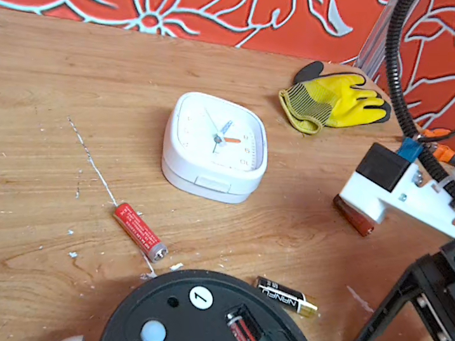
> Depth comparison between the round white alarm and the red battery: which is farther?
the round white alarm
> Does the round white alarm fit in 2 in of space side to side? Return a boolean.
false
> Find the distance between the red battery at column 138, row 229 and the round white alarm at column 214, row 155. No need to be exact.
4 in
